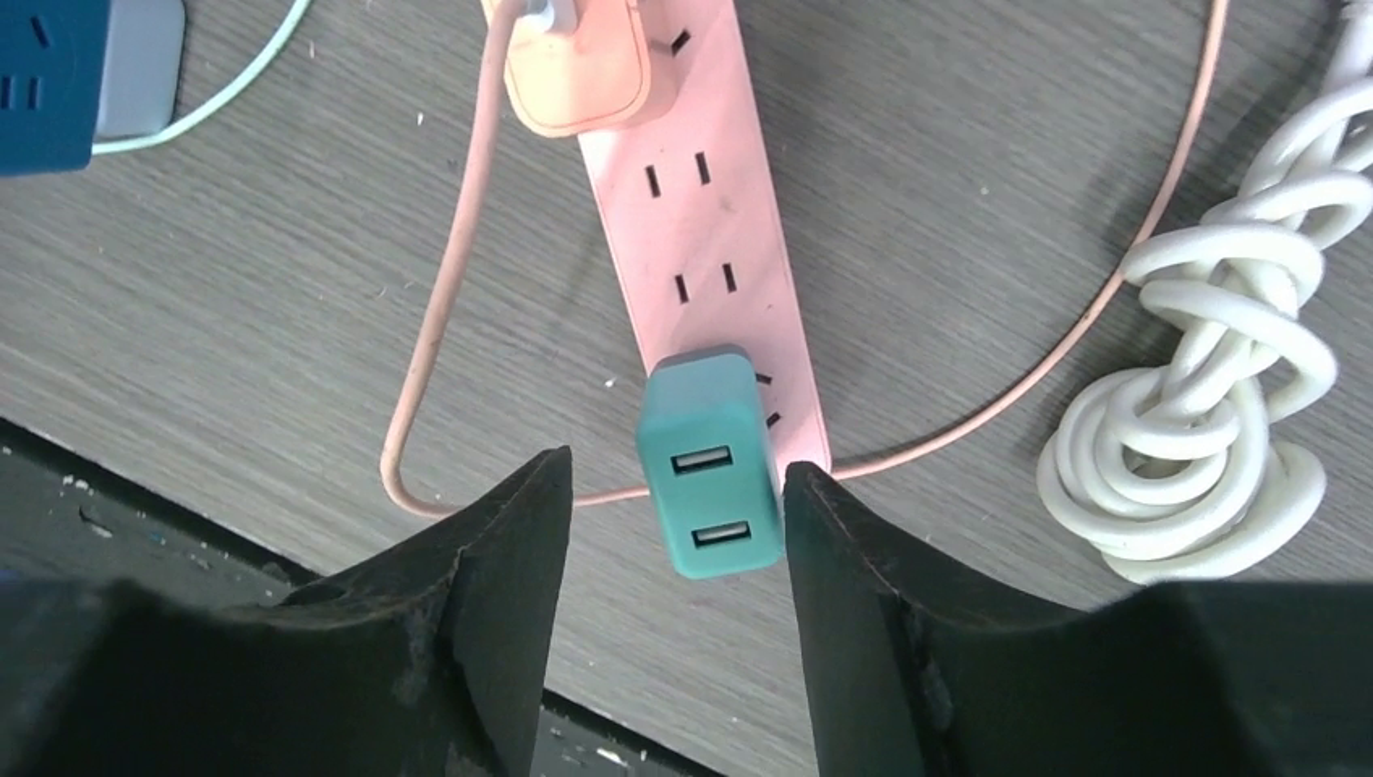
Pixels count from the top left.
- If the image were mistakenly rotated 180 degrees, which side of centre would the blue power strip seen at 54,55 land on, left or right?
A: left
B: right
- B
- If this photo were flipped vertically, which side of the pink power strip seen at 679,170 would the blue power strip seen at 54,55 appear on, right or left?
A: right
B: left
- B
